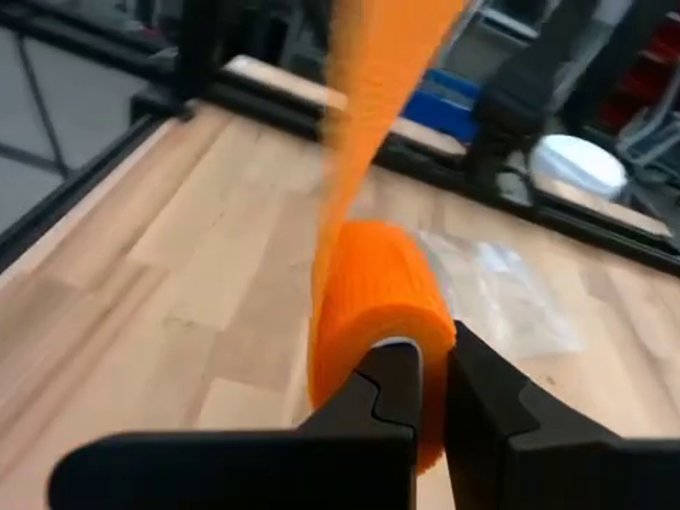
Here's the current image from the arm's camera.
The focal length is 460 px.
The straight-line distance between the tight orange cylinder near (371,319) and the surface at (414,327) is 0.8 cm.
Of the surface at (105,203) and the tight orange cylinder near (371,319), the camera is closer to the tight orange cylinder near (371,319).
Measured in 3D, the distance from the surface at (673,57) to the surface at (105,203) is 444.1 cm.
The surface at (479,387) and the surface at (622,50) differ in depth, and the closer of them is the surface at (479,387).
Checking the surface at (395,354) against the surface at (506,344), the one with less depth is the surface at (395,354).
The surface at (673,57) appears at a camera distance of 339.9 cm.
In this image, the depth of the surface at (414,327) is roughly 8.6 cm.
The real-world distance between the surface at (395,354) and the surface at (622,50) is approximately 453.4 cm.
